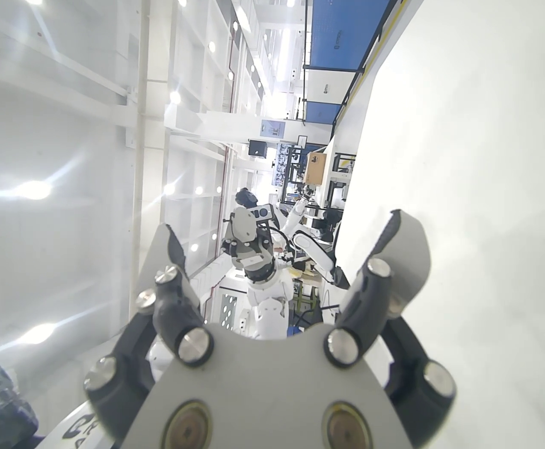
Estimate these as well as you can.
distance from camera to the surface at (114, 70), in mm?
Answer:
3617
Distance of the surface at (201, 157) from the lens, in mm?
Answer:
5679
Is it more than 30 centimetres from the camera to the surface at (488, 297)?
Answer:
no
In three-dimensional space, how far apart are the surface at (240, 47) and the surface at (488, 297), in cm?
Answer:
796.5
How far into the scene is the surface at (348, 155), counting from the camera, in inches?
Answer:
84.9
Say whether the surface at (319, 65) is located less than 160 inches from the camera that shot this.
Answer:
yes
